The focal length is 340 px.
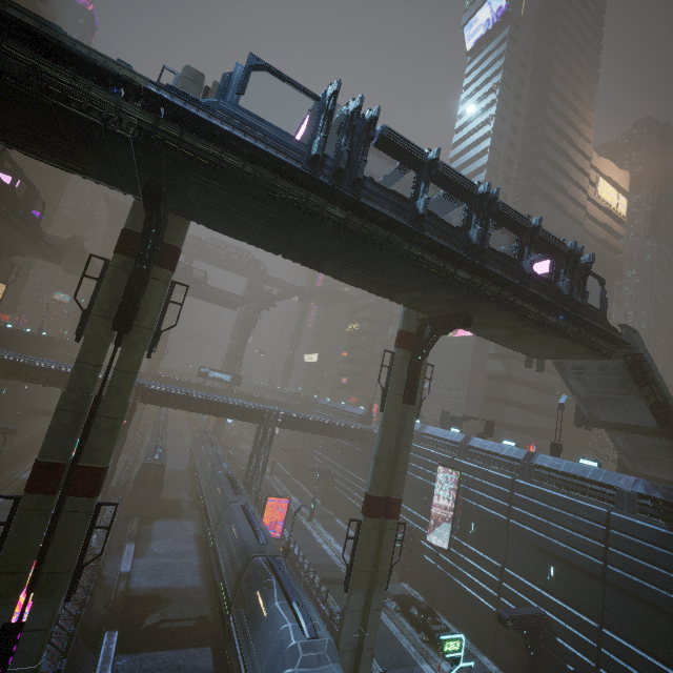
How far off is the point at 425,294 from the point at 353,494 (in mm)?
33698

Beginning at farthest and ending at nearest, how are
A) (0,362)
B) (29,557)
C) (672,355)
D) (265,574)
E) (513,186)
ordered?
(672,355) > (513,186) > (0,362) > (265,574) > (29,557)

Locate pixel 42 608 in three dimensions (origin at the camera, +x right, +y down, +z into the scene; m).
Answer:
(-10.09, 9.33, 11.55)

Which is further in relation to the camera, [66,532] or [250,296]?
[250,296]

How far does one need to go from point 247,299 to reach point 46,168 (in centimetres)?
3664

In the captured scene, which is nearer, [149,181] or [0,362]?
[149,181]

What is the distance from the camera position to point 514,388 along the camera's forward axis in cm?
4316

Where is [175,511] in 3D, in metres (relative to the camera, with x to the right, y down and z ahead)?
(-17.66, 19.15, 36.81)

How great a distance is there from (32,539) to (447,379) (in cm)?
4551

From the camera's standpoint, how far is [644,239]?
70.4 m

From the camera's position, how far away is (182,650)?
19.2m

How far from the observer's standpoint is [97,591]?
21.4 meters

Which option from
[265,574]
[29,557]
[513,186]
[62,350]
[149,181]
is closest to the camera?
[149,181]

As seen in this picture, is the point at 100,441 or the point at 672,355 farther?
the point at 672,355

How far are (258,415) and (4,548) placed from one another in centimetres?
2450

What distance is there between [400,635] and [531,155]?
60.5 meters

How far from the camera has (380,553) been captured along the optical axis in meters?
17.5

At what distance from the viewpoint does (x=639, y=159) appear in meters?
74.2

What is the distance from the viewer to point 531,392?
1754 inches

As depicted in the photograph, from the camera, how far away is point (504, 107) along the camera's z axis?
173ft

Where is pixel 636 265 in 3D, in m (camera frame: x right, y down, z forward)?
(62.68, -14.82, 70.25)

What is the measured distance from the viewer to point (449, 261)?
1352 cm

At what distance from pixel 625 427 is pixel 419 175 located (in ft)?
74.2
